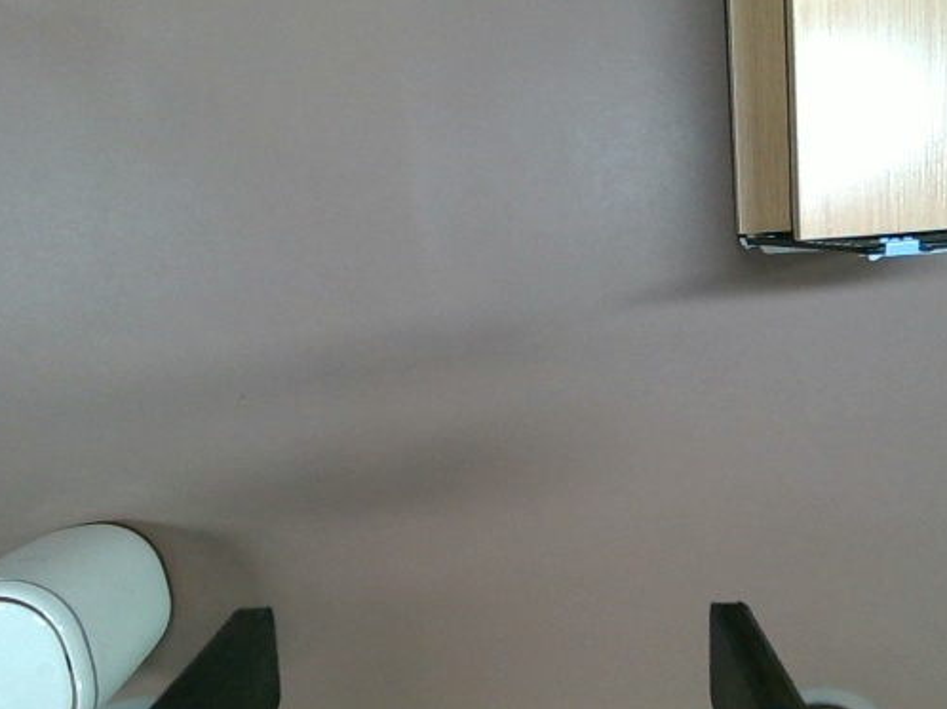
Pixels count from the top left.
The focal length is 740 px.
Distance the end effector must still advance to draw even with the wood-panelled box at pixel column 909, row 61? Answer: 28.8 centimeters
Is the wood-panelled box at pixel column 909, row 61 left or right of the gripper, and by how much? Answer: 21.6 centimeters to the right
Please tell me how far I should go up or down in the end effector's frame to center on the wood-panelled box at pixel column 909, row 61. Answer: 18.2 centimeters up
